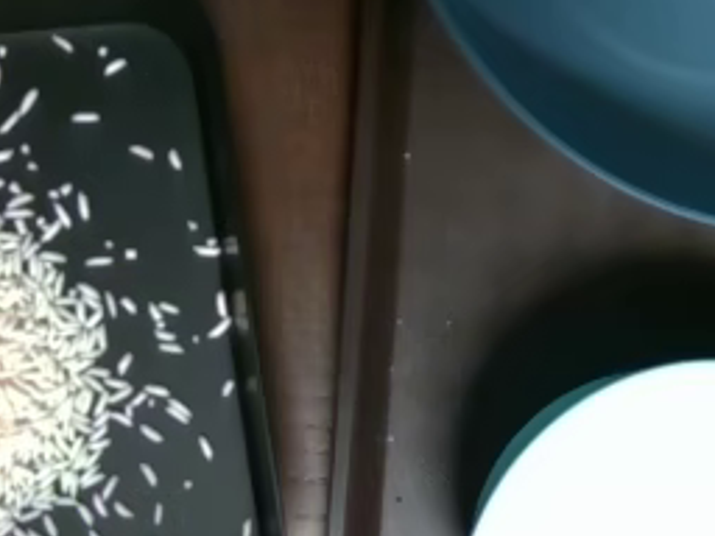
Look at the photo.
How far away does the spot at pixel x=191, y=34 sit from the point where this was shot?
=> 24.0 cm
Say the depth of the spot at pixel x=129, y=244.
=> 24.3 cm
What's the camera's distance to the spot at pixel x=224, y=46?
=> 24.2 cm
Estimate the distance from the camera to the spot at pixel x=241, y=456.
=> 24.8 cm
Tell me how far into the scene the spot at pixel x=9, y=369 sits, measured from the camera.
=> 24.2 cm
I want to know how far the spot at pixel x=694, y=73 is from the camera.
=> 24.3 cm
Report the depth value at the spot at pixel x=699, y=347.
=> 25.3 cm
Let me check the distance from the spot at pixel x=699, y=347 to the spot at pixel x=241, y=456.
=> 13.2 cm
